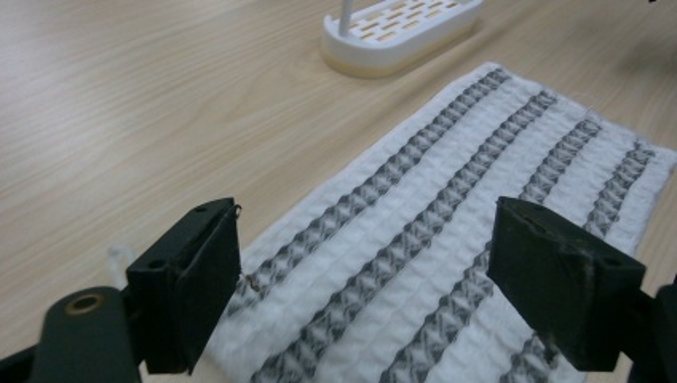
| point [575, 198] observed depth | 20.2 cm |
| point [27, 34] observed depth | 25.8 cm |
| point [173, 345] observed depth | 6.6 cm |
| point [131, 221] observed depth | 17.0 cm |
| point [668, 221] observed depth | 19.9 cm |
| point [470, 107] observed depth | 24.6 cm |
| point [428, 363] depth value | 14.2 cm |
